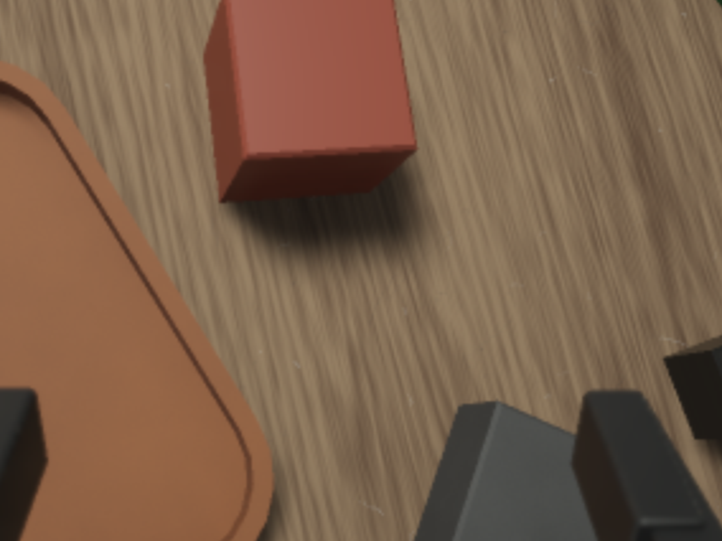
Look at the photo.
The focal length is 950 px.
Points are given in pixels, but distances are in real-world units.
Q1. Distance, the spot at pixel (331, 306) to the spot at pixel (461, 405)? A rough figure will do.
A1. 49 mm

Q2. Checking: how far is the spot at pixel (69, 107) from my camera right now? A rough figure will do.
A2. 277 mm

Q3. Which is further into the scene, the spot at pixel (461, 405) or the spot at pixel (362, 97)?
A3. the spot at pixel (461, 405)

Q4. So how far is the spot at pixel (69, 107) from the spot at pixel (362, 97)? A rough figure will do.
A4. 91 mm

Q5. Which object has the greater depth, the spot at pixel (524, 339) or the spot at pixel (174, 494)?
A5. the spot at pixel (524, 339)

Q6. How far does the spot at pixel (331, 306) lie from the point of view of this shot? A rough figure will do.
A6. 289 mm

